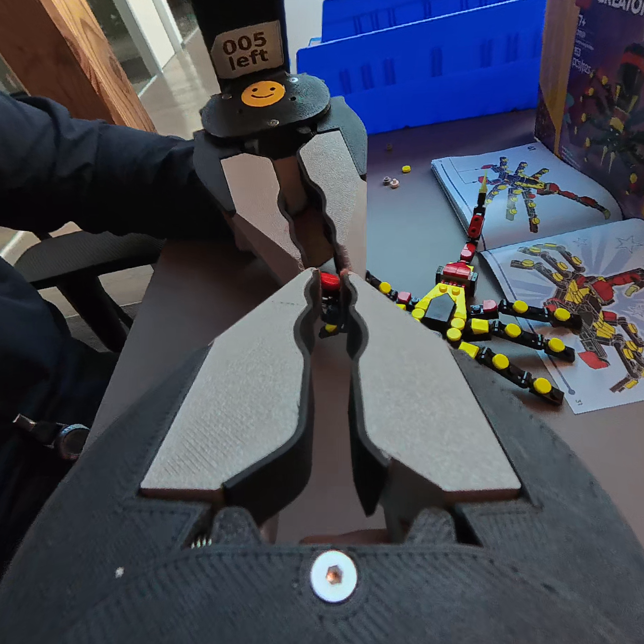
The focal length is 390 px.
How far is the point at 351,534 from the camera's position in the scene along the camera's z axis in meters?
0.185

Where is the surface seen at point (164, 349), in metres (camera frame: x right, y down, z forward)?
(-0.118, 0.021, 0.295)

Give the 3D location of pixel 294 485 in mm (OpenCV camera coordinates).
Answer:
(-5, 31, 74)

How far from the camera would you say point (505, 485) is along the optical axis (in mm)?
65

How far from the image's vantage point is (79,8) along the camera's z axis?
89.8cm

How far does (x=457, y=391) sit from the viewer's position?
8.3cm

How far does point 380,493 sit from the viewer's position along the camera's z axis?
0.074 m

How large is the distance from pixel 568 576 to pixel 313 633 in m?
0.036

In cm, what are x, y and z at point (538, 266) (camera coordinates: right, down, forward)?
(14.4, -3.7, 25.2)

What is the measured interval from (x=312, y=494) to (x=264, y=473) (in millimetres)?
147

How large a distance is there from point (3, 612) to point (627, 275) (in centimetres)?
29.9

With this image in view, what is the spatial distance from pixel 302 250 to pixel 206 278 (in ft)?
0.646

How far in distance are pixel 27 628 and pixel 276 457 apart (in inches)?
1.47

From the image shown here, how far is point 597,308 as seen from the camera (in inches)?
8.97

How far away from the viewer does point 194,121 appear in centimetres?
297.4

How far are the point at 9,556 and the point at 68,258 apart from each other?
0.348 meters

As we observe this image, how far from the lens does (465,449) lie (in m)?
0.071

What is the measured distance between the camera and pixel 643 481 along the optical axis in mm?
170
